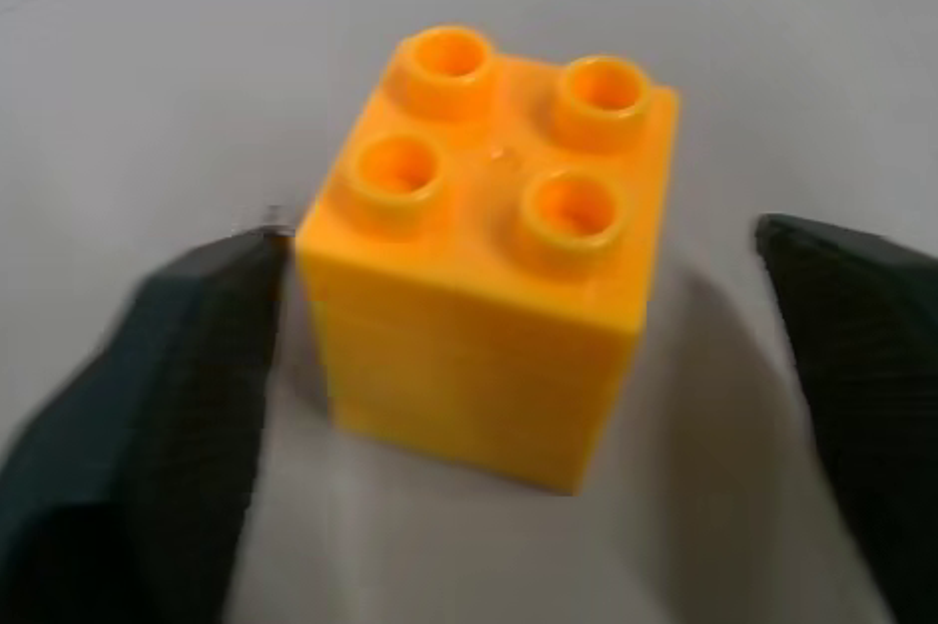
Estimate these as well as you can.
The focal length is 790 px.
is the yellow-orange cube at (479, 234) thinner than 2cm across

no

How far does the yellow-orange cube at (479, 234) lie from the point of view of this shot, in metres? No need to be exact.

0.08

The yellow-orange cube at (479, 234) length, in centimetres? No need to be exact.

5

